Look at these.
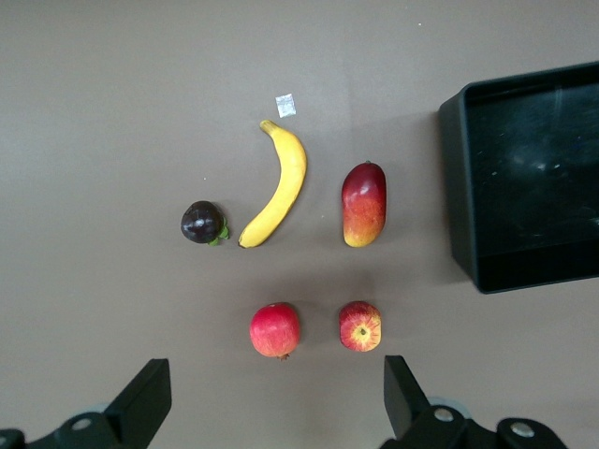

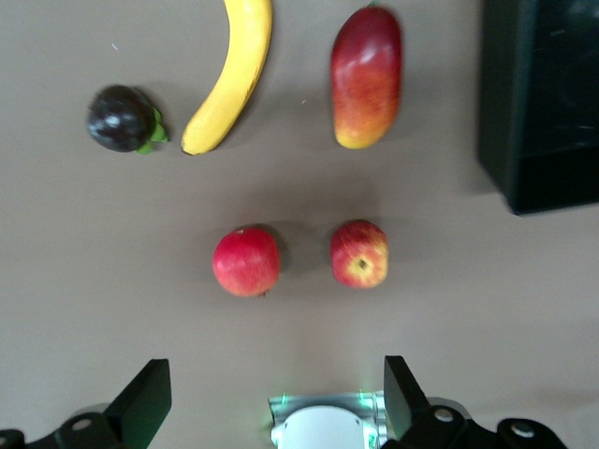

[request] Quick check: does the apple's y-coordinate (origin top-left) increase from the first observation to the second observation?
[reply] no
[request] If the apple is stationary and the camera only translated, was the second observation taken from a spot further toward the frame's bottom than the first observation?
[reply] yes
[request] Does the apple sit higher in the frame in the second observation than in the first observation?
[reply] yes
